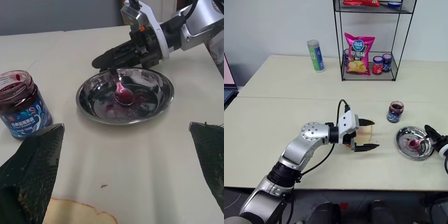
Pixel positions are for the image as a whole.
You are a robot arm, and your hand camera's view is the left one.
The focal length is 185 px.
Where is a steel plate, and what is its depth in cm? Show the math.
Location: (159, 100)
Edges: (75, 98), (173, 94)
Size in pixels = sqrt((173 - 75)**2 + (98 - 94)**2) = 98 px
True size ~ 13.2 cm
Distance = focal length * true size / size in pixels = 185 * 13.2 / 98 = 24.9 cm
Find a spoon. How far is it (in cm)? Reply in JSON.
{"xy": [121, 89], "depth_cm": 27.4}
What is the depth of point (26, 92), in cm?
20.6
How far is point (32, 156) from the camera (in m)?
0.07
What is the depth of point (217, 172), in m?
0.08
